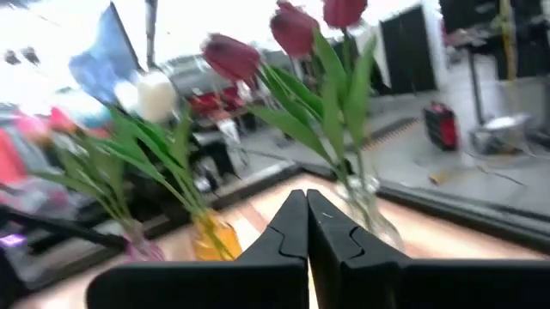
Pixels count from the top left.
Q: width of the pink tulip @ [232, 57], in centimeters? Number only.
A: 3.0
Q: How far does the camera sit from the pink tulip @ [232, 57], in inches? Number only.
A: 8.5
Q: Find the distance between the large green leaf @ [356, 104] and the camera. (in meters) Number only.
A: 0.239
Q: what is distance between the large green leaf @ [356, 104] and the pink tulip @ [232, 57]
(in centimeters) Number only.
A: 11.1
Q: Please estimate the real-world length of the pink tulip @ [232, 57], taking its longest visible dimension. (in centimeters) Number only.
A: 4.3
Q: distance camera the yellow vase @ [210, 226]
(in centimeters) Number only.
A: 38.1
